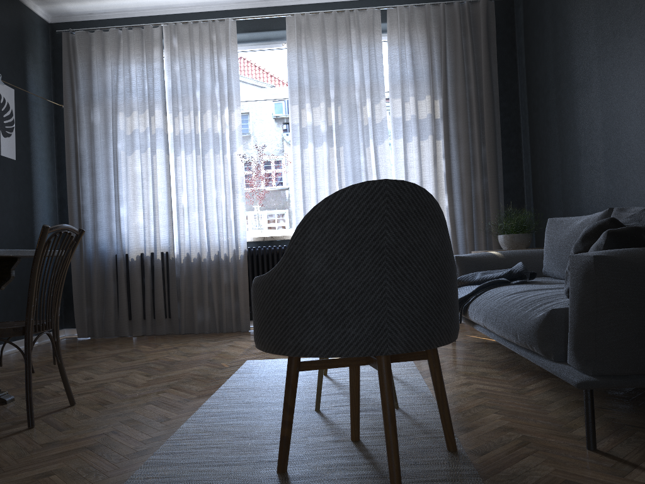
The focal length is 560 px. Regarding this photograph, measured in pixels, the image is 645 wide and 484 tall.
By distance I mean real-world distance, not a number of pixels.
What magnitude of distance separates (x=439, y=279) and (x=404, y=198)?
10.4 inches

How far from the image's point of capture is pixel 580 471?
5.00 ft

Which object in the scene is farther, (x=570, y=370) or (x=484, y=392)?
(x=484, y=392)

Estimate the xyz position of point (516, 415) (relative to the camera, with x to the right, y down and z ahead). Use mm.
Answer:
(715, 608, 2062)

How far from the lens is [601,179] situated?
3.49 metres

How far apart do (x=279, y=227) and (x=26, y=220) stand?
2.18 metres

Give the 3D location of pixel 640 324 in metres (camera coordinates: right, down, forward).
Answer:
(0.91, 0.21, 1.59)

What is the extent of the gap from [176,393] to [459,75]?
11.8 feet

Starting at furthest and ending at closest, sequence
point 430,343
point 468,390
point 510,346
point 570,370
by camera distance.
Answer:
point 468,390 → point 510,346 → point 570,370 → point 430,343

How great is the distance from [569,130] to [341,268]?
315 centimetres

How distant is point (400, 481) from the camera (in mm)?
1460

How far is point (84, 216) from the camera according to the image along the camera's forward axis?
16.6 feet

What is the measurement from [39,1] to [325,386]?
4.41 metres

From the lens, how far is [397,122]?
16.0 ft

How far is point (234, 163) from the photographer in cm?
492

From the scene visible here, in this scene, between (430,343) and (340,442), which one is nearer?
(430,343)

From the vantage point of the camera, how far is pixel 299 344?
59.1 inches

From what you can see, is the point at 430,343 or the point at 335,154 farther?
the point at 335,154

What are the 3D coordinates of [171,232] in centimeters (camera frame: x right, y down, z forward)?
(-134, -16, 496)

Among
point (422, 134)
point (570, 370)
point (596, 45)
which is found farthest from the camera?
point (422, 134)

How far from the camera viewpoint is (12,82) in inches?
182

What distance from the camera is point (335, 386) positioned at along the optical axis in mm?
2663

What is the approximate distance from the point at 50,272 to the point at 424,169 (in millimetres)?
3463
